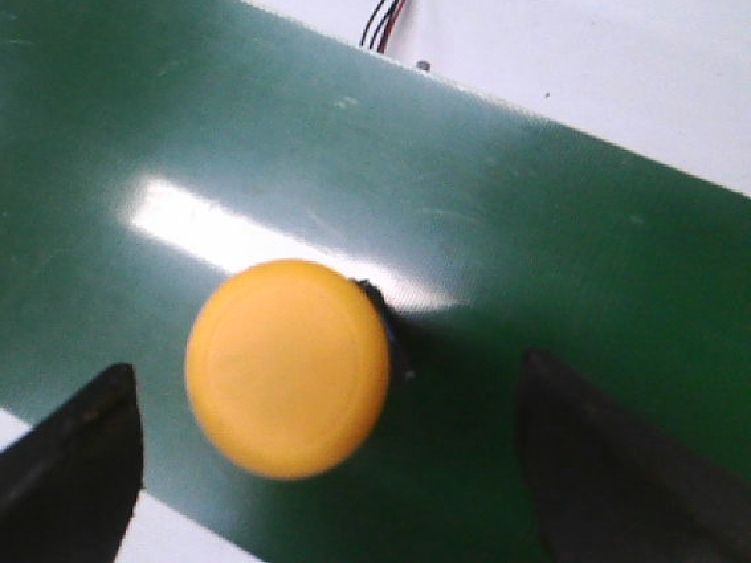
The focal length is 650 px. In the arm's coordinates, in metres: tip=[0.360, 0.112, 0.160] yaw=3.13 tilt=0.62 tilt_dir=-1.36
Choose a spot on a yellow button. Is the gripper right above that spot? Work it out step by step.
Yellow button: at (288, 351)
Where the gripper would land: (338, 406)
Offset right in the picture ≈ -0.009 m
Offset up in the picture ≈ 0.011 m
Picture right, in the arm's axes = (cos(yaw), sin(yaw)) = (cos(3.13), sin(3.13)) = (-1.000, 0.012)
Picture up, in the arm's axes = (-sin(yaw), cos(yaw)) = (-0.012, -1.000)
Move = offset right × picture right + offset up × picture up = -0.009 × (-1.000, 0.012) + 0.011 × (-0.012, -1.000) = (0.009, -0.011) m
Goal = tip + move = (0.360, 0.112) + (0.009, -0.011) = (0.369, 0.101) m
Distance to move = √(0.009² + (-0.011)²) = 0.014 m
Lined up (within 0.02 m)? 0.014 < 0.02, so yes
